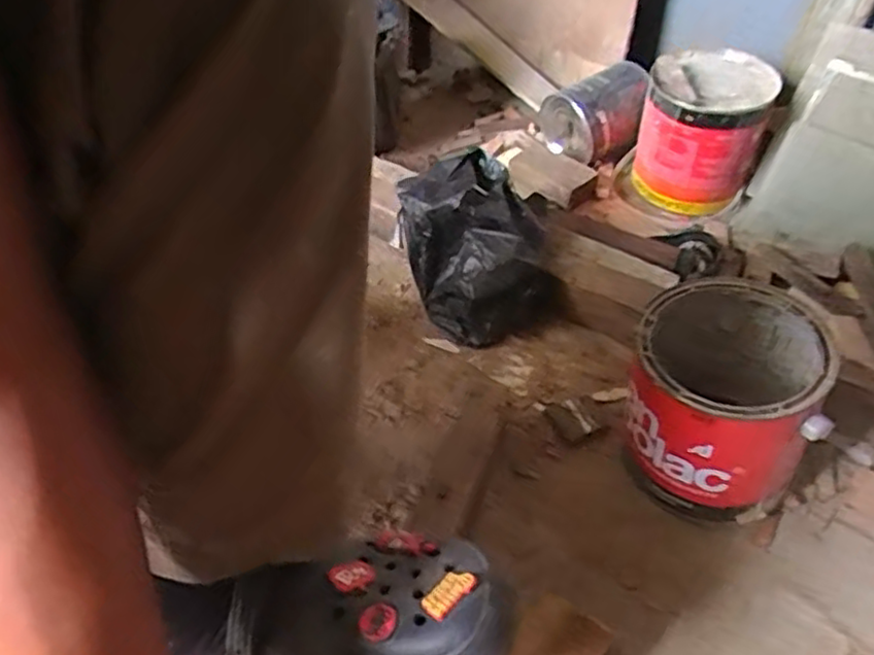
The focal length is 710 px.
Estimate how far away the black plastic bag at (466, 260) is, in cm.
79.6
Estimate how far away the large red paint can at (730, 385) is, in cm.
63.9
